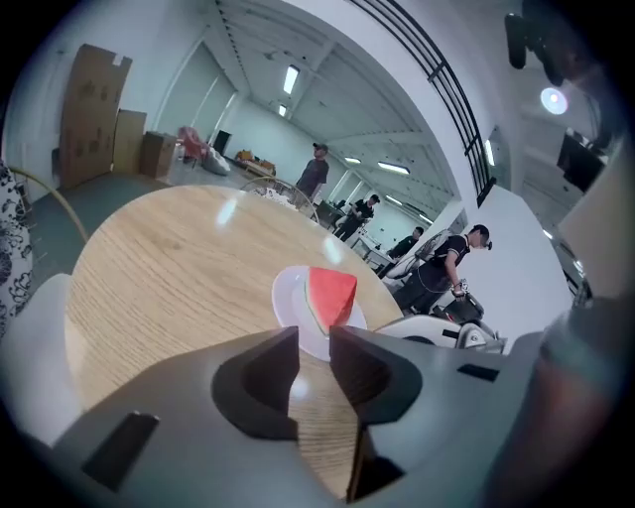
Give a pixel on the wedge, and its distance along the optical axis in cm. If it isn't there, say 'None'. (330, 295), 16.8 cm
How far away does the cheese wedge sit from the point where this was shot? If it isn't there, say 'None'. None
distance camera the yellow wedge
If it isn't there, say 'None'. None
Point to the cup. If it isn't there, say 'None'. None
